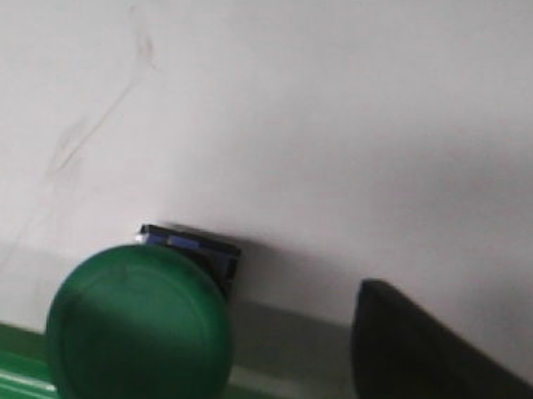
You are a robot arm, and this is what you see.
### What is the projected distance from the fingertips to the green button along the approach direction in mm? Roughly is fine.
19 millimetres or so.

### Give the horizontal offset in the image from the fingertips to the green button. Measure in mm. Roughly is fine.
For the green button: 8 millimetres left.

